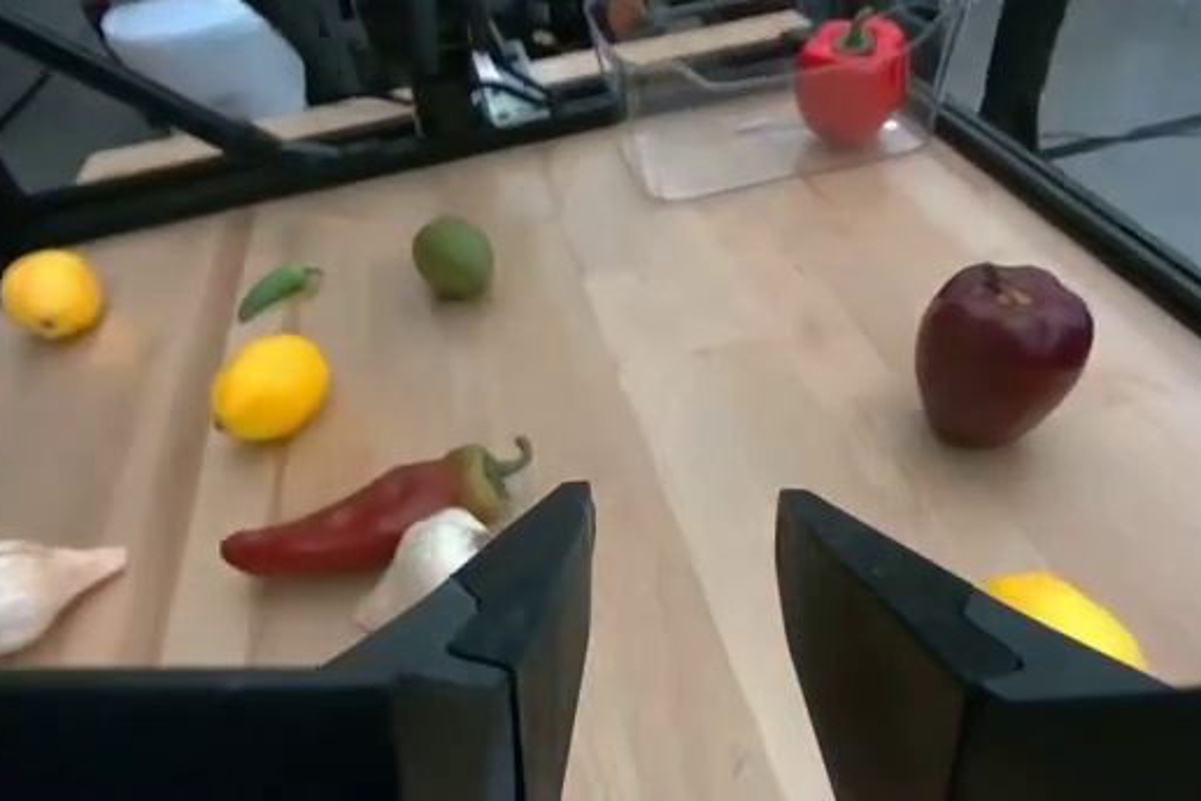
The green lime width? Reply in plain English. About 5.0 centimetres across.
